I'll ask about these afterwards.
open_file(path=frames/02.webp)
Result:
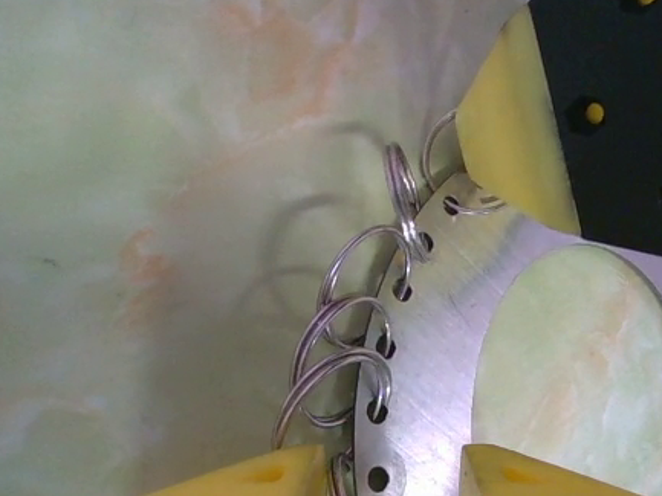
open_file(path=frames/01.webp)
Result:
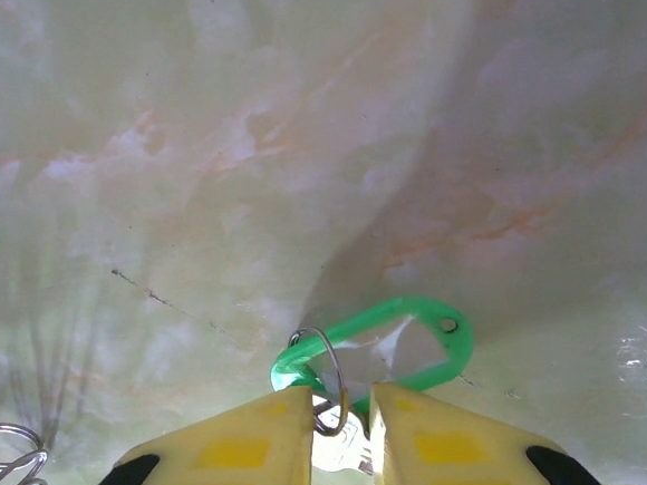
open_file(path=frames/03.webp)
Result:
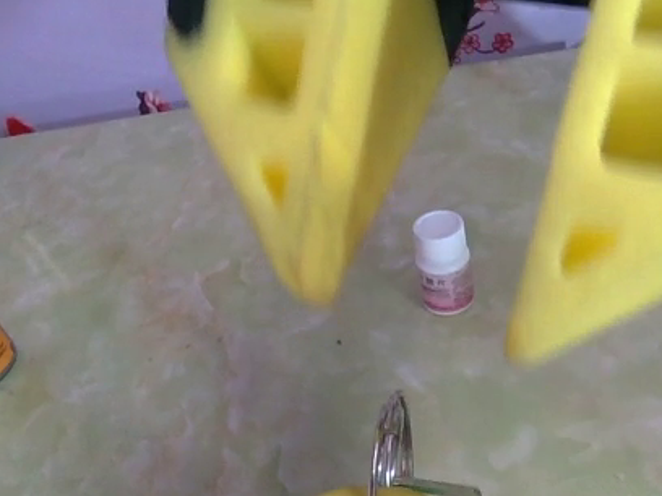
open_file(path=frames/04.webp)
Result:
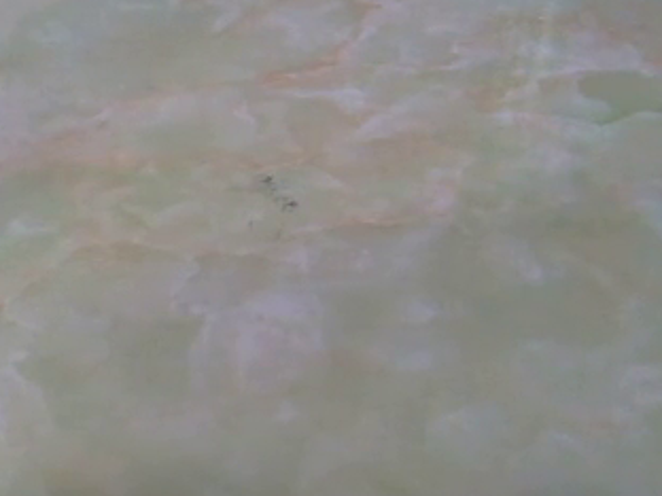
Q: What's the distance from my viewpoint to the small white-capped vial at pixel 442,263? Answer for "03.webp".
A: Its depth is about 31.8 centimeters.
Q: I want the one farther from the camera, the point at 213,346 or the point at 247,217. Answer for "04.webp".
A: The point at 247,217 is the more distant one.
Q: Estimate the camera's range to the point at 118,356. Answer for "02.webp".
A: I'd say 9.1 centimeters.
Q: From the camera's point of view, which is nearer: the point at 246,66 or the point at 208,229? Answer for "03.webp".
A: Closer: the point at 246,66
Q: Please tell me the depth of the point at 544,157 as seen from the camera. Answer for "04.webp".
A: It's 26.2 centimeters away.
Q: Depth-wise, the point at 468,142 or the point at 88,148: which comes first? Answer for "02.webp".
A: The point at 88,148, by the look of it.
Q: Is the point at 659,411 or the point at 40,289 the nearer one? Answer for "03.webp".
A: The point at 659,411 is nearer.
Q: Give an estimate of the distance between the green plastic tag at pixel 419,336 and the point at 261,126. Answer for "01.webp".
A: Roughly 5.6 centimeters.
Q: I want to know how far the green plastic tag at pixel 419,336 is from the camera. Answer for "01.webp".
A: 9.1 centimeters.
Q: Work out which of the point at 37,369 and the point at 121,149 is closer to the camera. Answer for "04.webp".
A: The nearer one is the point at 37,369.
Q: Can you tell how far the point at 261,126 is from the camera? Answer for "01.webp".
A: The camera is 9.3 centimeters from the point at 261,126.
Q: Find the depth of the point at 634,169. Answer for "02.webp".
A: The depth is 7.9 centimeters.
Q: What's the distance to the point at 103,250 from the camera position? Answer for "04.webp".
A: It's about 22.4 centimeters away.
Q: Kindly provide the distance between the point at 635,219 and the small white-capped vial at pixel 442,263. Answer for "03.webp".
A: 25.5 centimeters
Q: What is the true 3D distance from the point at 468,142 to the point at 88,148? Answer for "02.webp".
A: Somewhere around 6.7 centimeters.
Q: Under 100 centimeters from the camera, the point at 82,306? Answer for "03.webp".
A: yes
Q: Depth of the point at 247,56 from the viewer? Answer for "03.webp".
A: About 8.5 centimeters.
